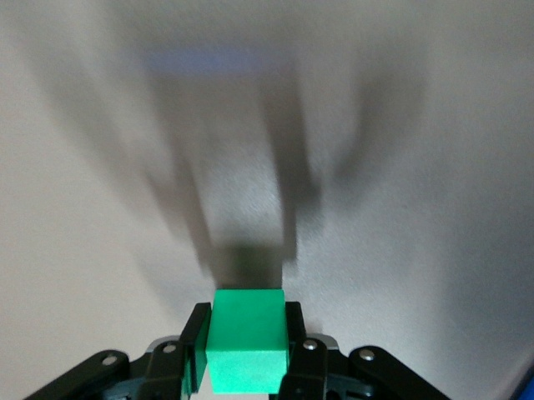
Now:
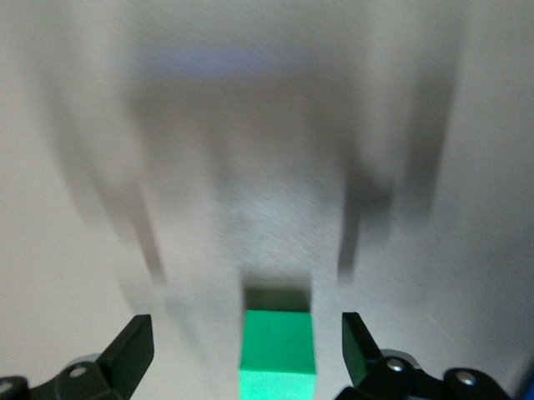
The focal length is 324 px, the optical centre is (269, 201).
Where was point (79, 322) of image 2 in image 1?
[134, 337]
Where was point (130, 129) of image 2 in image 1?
[192, 180]
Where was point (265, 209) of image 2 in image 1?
[308, 240]
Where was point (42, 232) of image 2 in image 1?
[106, 265]
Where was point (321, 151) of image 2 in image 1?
[361, 193]
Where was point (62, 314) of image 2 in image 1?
[119, 331]
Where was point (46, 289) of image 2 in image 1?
[106, 311]
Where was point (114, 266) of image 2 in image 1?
[169, 290]
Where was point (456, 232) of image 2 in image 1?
[474, 253]
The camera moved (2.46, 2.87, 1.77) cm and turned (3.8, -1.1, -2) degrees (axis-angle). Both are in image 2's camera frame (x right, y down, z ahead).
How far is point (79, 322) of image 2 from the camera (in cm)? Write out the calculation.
Match in image 1: (134, 337)
Lens distortion: small
Corrected for the turn = (134, 337) rotated by (-3.8, 1.1, 2) degrees = (132, 357)
Shift in x = 132 - 79 = 53 px
Pixels from centre = 132 - 269 = -137 px
Depth = (focal length * move right - pixels from centre * move ahead) / shift = (324 * 2.46 - (-137) * 1.77) / 53 = (797.04 - (-242.49)) / 53 = 1039.53 / 53 = 19.6 cm
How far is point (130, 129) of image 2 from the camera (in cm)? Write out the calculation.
Match in image 1: (192, 180)
Lens distortion: small
Corrected for the turn = (192, 180) rotated by (-3.8, 1.1, 2) degrees = (199, 199)
Shift in y = 199 - 129 = 70 px
Pixels from centre = 199 - 201 = -2 px
Depth = (focal length * move down - pixels from centre * move ahead) / shift = (324 * 2.87 - (-2) * 1.77) / 70 = (929.88 - (-3.54)) / 70 = 933.42 / 70 = 13.3 cm
